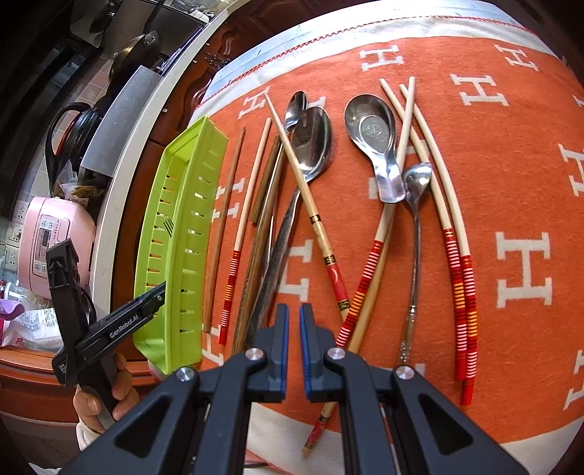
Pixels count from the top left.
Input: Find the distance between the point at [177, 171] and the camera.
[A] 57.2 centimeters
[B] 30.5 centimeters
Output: [B]
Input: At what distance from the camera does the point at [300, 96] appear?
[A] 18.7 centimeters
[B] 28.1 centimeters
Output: [A]
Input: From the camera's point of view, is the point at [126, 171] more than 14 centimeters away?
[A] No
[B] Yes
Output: [B]
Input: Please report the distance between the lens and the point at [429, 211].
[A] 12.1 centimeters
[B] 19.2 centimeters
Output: [A]
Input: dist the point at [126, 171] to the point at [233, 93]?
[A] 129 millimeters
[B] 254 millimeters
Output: [B]
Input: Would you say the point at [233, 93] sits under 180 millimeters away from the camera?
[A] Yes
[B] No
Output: [B]
